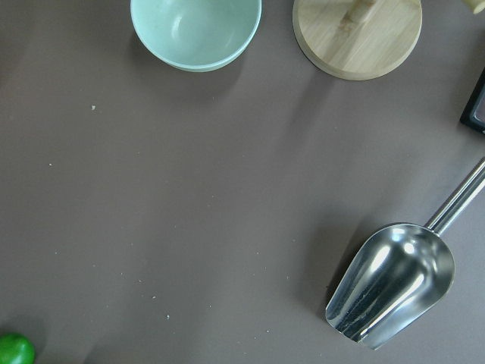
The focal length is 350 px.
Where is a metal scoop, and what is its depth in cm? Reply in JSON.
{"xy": [394, 281], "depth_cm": 38.3}
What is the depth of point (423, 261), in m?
0.372
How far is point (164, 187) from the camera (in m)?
0.406
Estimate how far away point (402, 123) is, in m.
0.411
